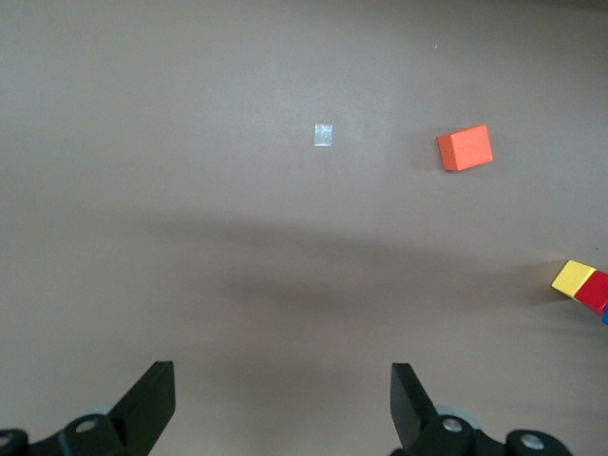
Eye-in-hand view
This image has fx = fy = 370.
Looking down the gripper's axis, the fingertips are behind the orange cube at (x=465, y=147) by 0.33 meters.
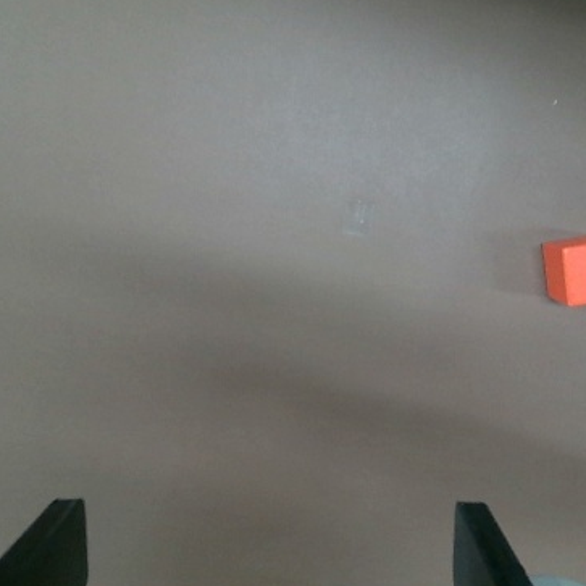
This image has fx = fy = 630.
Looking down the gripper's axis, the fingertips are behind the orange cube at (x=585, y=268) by 0.35 meters.
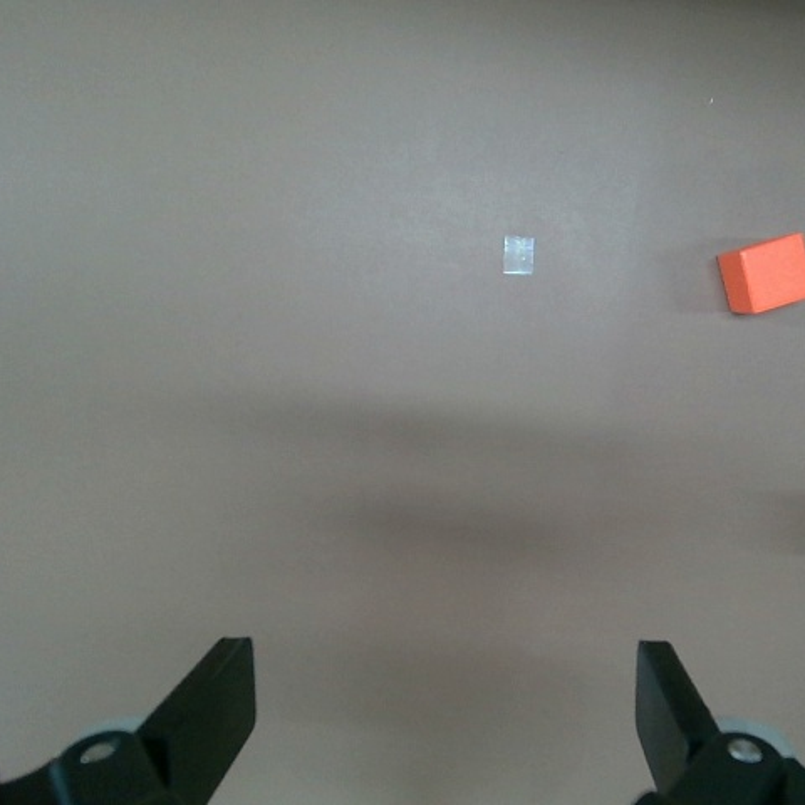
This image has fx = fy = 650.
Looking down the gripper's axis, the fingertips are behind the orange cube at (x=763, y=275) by 0.34 meters.
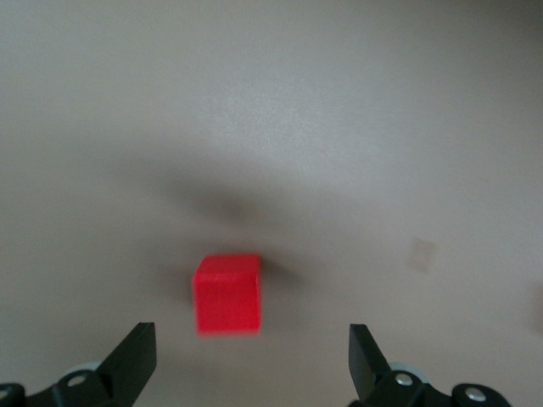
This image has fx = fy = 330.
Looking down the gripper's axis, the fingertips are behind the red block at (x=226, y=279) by 0.08 meters.
